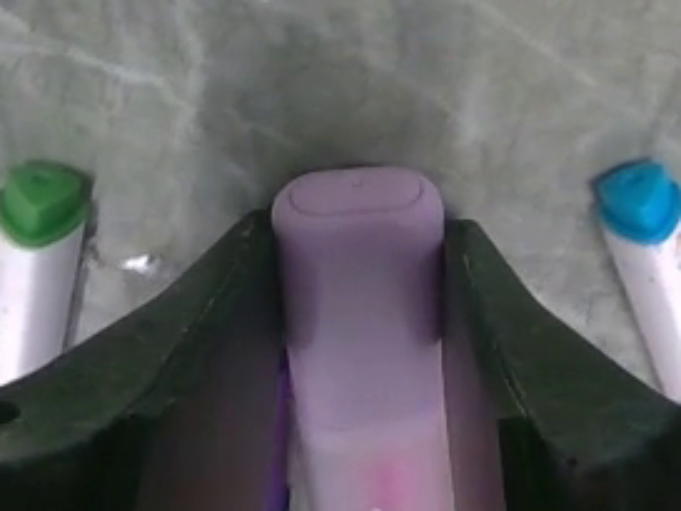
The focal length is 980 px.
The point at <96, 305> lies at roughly 16.2 centimetres from the camera.
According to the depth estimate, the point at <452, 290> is 12.2 centimetres from the camera.
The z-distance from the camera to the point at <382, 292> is 13.6 centimetres.
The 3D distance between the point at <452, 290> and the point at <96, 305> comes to 6.7 centimetres.
